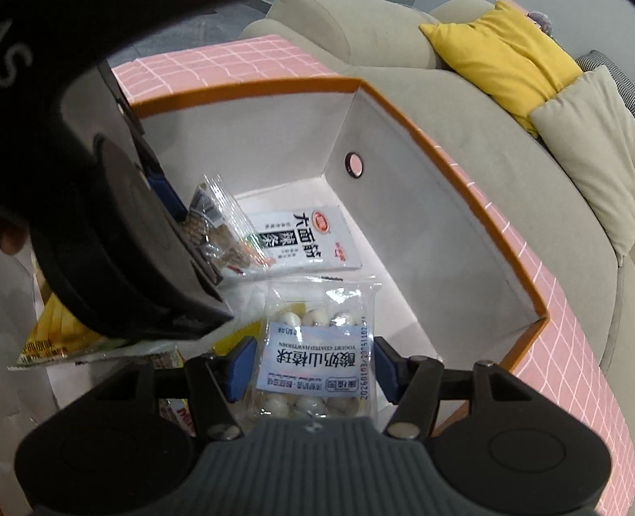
<question>From the camera, how far is the point at column 521, row 203, in centimeters?</question>
<answer>The depth is 40.7 cm.</answer>
<question>How far apart, point to point, are the point at column 189, row 508 and the point at column 168, row 50, in centimeters?</question>
<answer>My estimate is 166.0 cm.</answer>
<question>Work out which of the point at column 436, row 292 and the point at column 456, row 196 is closer to the camera.</question>
<answer>The point at column 456, row 196 is nearer the lens.</answer>
<question>Length of the straight line joining the point at column 456, row 196 and the point at column 436, row 292, in centimeters?</question>
<answer>Around 7.6 cm, point to point.</answer>
<question>Report the point-to-point distance between the point at column 325, row 395 and the point at column 454, row 199. [centimeters]</question>
<answer>They're about 13.9 cm apart.</answer>
